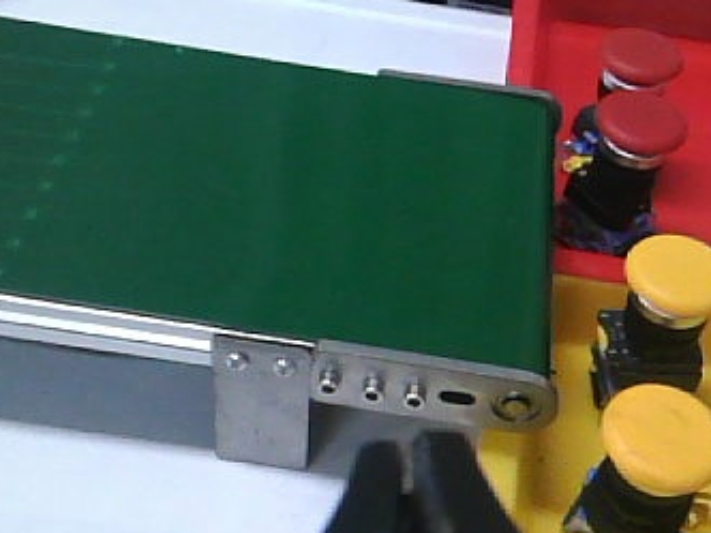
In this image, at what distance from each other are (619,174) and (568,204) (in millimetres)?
36

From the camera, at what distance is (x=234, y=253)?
368 mm

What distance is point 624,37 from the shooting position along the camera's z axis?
0.465 m

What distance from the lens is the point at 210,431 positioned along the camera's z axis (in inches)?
15.73

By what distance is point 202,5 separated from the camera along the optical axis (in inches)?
23.69

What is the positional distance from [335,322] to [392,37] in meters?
0.288

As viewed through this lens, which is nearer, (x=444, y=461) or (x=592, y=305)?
(x=444, y=461)

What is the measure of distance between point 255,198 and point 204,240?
0.092 feet

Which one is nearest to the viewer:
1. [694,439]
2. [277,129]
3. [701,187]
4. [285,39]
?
[694,439]

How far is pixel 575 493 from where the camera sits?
0.388 metres

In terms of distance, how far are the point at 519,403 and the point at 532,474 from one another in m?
0.059

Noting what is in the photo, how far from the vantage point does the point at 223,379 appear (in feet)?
1.174

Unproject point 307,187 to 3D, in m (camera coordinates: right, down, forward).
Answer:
(-0.018, -0.030, 0.394)

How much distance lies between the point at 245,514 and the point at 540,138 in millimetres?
186

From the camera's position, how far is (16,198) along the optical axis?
0.380 m

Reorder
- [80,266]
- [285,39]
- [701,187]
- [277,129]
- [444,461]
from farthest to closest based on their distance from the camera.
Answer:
[285,39] → [701,187] → [277,129] → [80,266] → [444,461]

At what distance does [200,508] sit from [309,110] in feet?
0.522

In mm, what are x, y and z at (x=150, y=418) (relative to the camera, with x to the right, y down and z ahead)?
(-76, 57, 402)

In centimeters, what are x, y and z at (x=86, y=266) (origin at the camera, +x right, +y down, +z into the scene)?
(-9.0, 0.0, 35.9)

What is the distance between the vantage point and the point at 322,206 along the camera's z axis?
1.270 ft

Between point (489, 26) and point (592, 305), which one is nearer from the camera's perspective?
point (592, 305)

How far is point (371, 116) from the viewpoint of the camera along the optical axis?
16.74 inches

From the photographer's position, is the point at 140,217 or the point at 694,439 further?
the point at 140,217
